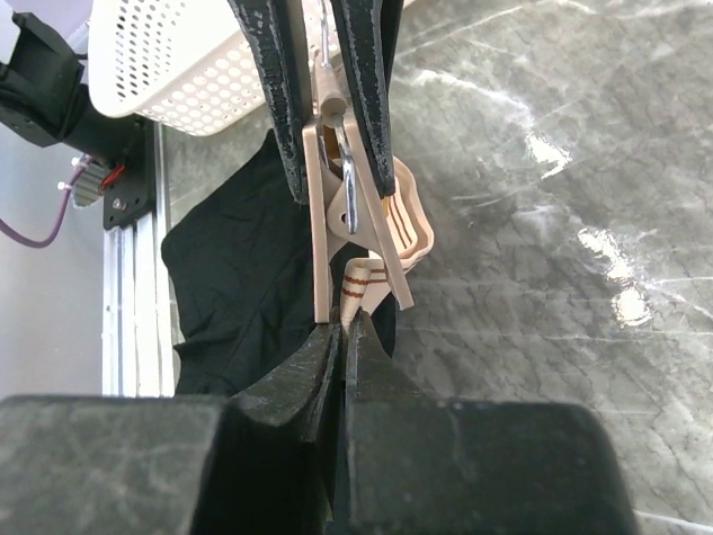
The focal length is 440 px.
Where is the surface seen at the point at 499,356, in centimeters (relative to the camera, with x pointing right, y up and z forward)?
(7.7, -4.8, 23.7)

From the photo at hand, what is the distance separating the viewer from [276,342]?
1.002 ft

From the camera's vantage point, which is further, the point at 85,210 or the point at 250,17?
the point at 85,210

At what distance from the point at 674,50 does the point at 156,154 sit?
442mm

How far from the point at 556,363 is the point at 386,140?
169 mm

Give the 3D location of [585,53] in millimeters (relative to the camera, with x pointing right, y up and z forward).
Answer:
(135, 126, 257)

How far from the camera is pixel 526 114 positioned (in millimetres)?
265

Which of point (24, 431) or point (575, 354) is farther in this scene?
point (575, 354)

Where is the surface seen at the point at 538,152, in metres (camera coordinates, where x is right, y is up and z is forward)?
(0.106, 0.067, 0.255)

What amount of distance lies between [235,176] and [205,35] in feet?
0.62

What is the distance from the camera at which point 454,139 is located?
0.938ft

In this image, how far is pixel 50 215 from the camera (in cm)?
54.1

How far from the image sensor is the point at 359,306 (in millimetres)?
130

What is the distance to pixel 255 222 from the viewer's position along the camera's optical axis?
35.0 centimetres

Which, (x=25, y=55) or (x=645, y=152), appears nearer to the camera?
(x=645, y=152)

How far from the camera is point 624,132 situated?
23.4 cm

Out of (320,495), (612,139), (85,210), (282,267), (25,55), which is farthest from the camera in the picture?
(85,210)

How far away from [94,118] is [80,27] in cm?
35.5

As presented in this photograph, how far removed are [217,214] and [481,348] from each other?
24.5cm

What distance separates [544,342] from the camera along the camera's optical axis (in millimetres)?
227

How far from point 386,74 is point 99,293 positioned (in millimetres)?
431

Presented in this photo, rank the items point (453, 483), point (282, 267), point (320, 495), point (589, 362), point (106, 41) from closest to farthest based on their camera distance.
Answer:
point (453, 483) → point (320, 495) → point (589, 362) → point (282, 267) → point (106, 41)

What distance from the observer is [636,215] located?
0.724 ft
